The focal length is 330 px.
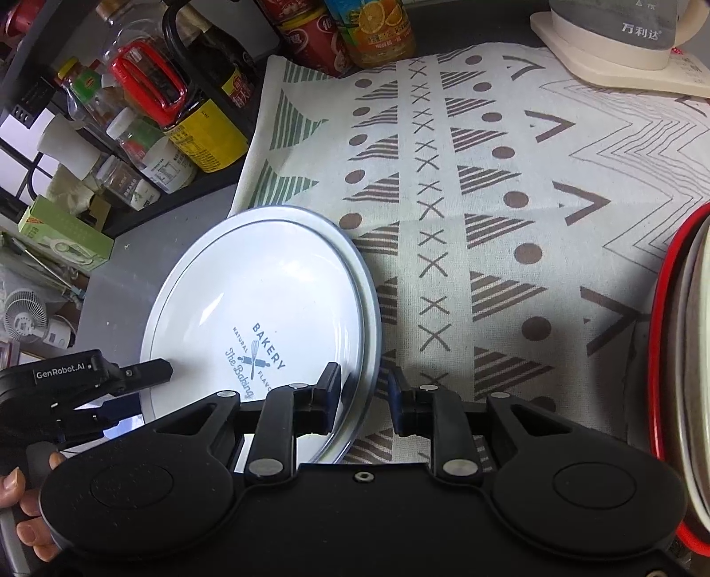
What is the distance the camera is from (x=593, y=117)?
196 mm

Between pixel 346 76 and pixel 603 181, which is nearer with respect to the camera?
pixel 603 181

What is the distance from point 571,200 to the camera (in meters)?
0.183

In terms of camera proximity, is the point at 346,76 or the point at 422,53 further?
the point at 346,76

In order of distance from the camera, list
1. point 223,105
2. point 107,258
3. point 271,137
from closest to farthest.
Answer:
point 223,105, point 271,137, point 107,258

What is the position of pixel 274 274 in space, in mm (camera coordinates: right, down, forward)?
(-55, -12, 198)

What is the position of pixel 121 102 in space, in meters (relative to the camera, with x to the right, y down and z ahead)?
(-0.273, -0.216, 0.251)

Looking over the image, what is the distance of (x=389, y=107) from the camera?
0.905 feet

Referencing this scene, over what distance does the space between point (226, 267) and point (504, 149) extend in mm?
218

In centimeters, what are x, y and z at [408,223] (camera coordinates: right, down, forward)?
(3.0, -4.7, 22.0)

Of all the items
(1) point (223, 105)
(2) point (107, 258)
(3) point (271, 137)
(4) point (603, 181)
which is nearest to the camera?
(4) point (603, 181)

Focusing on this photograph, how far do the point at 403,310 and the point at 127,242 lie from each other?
42.1 cm

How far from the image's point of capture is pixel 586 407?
142 millimetres

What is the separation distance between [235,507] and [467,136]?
26.9cm

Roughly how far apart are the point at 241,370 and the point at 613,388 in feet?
0.729

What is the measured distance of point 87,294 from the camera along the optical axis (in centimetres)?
40.2

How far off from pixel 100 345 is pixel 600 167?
1.865 ft

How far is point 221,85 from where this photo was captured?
0.234 m

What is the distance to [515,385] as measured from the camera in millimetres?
162

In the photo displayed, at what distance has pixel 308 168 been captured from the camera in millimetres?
281

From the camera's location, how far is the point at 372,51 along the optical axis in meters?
0.285

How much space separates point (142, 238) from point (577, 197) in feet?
1.577
